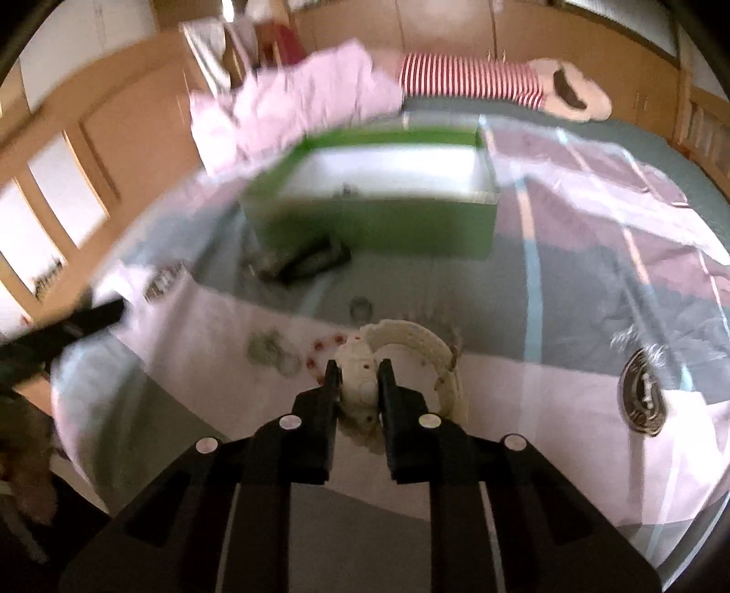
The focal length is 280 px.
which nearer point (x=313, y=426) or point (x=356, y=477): Point (x=313, y=426)
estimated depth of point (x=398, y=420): 0.08 m
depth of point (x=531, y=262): 0.25 m
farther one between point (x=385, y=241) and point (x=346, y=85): Point (x=346, y=85)
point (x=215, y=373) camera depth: 0.24 m
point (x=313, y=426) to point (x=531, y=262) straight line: 0.27 m
